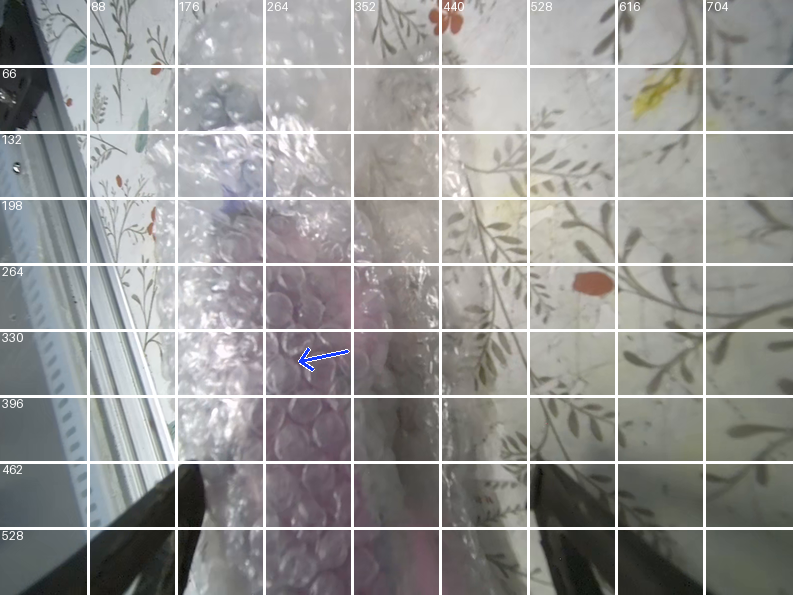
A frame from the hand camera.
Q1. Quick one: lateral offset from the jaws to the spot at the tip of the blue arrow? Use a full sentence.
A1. The left/right displacement of the spot at the tip of the blue arrow relative to the tool tip is 0.8 inches to the left.

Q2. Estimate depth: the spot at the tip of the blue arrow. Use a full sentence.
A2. As far as I can tell, the spot at the tip of the blue arrow is 3.7 inches from the camera.

